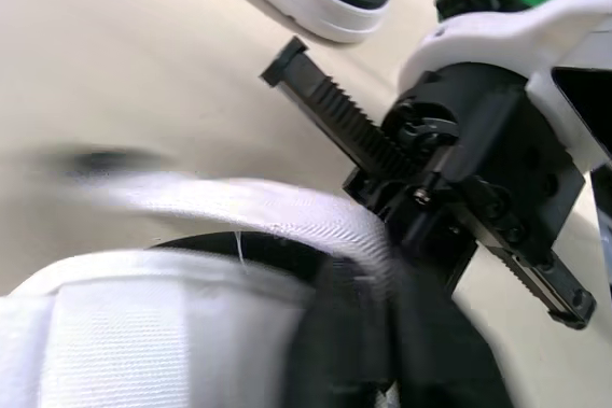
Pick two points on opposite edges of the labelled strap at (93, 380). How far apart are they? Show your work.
Real size ≈ 2.6 cm
Opposite edges: (41, 380), (189, 380)
Apparent size = 189 - 41 = 148 px
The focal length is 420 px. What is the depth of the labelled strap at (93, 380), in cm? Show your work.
Distance = focal length * real size / apparent size = 420 * 2.6 / 148 = 7.4 cm
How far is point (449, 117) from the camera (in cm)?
10.9
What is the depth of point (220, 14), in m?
0.202
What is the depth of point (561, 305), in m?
0.128
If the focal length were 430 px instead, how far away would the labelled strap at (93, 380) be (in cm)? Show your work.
Distance = focal length * real size / apparent size = 430 * 2.6 / 148 = 7.6 cm
